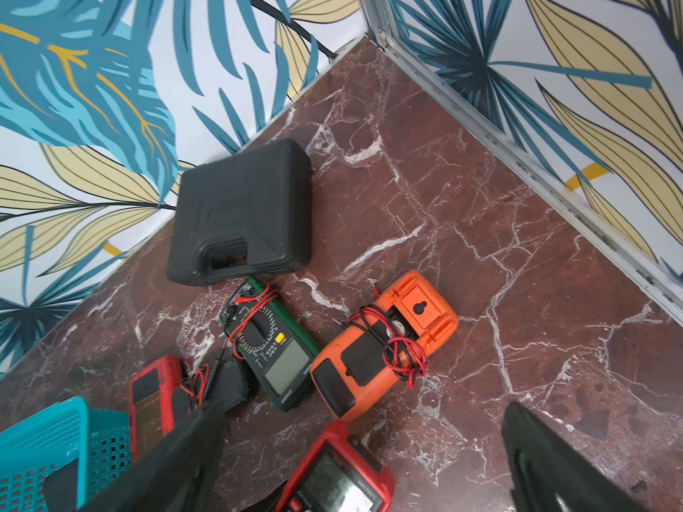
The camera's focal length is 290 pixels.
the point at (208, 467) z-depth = 0.090 metres
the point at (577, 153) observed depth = 0.310 metres
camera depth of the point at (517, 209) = 0.341 metres
